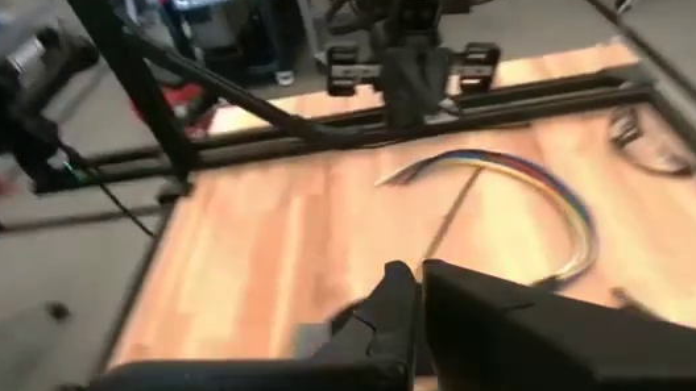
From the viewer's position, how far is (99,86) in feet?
9.940

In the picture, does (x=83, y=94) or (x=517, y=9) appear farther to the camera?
(x=83, y=94)

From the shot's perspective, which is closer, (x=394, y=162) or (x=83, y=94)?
(x=394, y=162)

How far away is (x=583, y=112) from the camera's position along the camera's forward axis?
2.039 ft

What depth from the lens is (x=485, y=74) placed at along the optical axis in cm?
45.0

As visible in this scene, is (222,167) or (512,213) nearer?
(512,213)

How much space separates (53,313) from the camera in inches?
64.68

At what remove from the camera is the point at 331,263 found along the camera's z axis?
1.711 feet

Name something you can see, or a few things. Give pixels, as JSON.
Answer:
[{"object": "cables", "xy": [578, 211]}]

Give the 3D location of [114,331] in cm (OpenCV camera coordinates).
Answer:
(-27.7, 16.2, 51.9)

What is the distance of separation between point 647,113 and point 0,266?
2412 mm

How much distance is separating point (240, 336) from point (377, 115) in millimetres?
401

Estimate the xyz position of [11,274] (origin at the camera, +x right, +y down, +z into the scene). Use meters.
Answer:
(-1.433, 0.339, 1.894)

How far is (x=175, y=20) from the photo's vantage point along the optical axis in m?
2.419

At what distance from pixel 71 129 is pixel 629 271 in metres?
3.007

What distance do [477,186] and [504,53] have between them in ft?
6.845

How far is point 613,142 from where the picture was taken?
0.563 meters

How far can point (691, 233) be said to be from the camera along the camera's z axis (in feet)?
1.451
